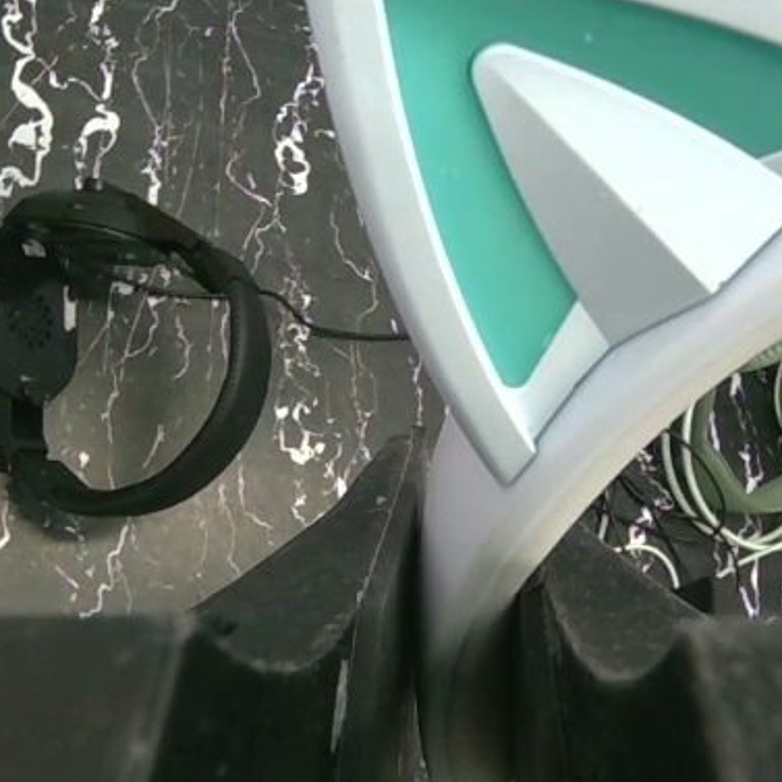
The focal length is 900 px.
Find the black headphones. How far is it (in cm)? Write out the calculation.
Position in the image: (71, 235)
Opposite edges: (115, 189), (115, 515)
Apparent size = 515 - 189 = 326 px
Physical size ≈ 17.1 cm
Distance from the camera = focal length · physical size / apparent size = 900 · 17.1 / 326 = 47.2 cm
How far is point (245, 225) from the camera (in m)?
0.607
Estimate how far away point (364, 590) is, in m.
0.086
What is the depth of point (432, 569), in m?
0.100
